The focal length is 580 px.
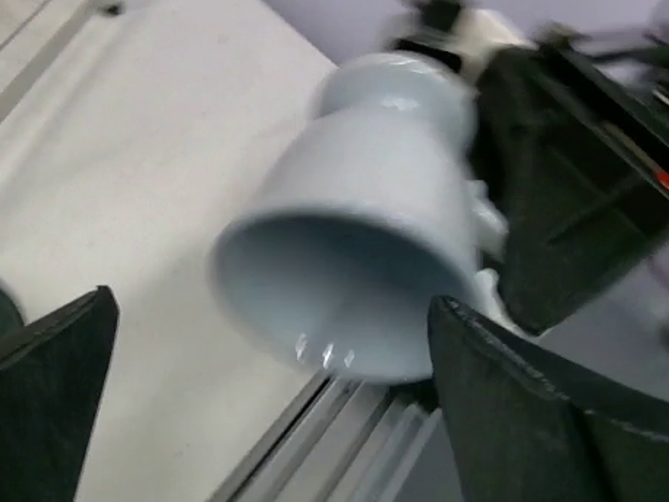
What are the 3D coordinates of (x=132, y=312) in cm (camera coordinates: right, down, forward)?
(-15.1, 4.6, 41.9)

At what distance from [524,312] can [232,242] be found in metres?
0.093

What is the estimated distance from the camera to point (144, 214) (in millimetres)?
474

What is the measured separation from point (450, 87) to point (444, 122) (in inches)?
0.50

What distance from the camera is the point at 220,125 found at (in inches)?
22.92

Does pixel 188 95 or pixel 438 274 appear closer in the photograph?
pixel 438 274

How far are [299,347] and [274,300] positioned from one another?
18 mm

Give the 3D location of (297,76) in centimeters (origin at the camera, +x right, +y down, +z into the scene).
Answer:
(-4.6, -21.6, 70.2)

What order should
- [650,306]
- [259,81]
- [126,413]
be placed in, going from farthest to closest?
[650,306] → [259,81] → [126,413]

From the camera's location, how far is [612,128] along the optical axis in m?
0.226

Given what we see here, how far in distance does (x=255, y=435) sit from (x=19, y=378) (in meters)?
0.337

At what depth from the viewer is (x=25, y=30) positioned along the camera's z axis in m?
0.523

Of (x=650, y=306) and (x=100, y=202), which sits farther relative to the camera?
(x=650, y=306)

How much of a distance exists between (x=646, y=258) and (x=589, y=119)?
0.183 feet

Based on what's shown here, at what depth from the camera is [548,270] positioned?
19.5 cm

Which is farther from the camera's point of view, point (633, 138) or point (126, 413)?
point (126, 413)

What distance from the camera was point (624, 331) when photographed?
0.721 meters

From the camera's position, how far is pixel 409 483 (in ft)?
1.478

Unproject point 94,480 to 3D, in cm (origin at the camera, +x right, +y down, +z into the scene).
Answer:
(-14.8, 14.1, 34.4)

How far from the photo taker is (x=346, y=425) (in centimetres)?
45.6

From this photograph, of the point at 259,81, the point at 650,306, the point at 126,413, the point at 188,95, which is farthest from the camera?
the point at 650,306

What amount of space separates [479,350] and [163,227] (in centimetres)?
40.5

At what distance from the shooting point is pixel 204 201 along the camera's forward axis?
0.514m
